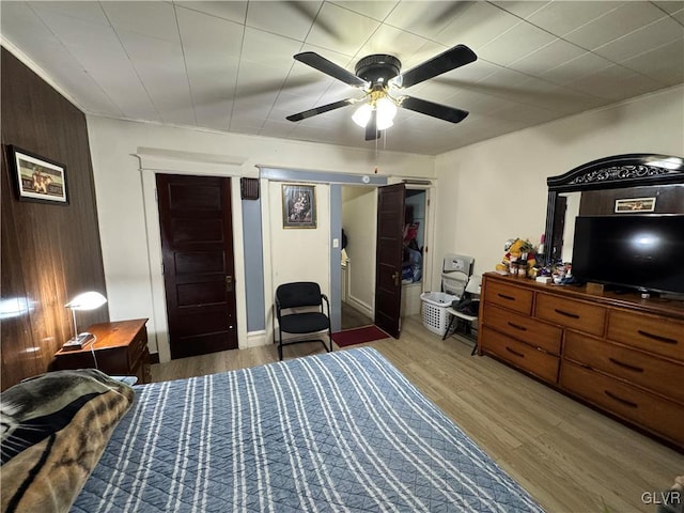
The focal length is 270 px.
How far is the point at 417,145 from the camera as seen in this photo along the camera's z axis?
11.3 ft

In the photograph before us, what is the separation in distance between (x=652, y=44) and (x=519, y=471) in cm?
254

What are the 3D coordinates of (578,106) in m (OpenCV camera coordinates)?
(2.01, -1.27, 2.27)

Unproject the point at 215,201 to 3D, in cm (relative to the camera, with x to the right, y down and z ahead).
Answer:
(-137, -60, 289)

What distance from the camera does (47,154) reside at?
5.85 ft

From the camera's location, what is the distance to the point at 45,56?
1543 millimetres

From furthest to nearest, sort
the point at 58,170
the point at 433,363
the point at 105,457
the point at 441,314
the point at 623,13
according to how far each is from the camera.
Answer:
1. the point at 441,314
2. the point at 433,363
3. the point at 58,170
4. the point at 623,13
5. the point at 105,457

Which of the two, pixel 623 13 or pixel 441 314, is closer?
pixel 623 13

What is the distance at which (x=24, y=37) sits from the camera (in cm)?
139

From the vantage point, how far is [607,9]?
122cm

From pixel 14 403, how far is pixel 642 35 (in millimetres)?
3213

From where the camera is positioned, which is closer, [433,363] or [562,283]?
[562,283]

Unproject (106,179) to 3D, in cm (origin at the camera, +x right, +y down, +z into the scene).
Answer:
(-220, -72, 250)

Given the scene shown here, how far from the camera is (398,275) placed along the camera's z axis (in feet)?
11.0

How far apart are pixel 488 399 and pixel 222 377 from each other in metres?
2.11

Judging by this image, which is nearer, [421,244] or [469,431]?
[469,431]

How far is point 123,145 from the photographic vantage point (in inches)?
98.9

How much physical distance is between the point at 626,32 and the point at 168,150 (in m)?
3.44

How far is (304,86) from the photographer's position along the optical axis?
191 centimetres

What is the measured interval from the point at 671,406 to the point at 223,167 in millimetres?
4044

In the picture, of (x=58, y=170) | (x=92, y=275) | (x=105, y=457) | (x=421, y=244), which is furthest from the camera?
(x=421, y=244)

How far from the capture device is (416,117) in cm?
244

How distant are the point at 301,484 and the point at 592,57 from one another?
2638 millimetres
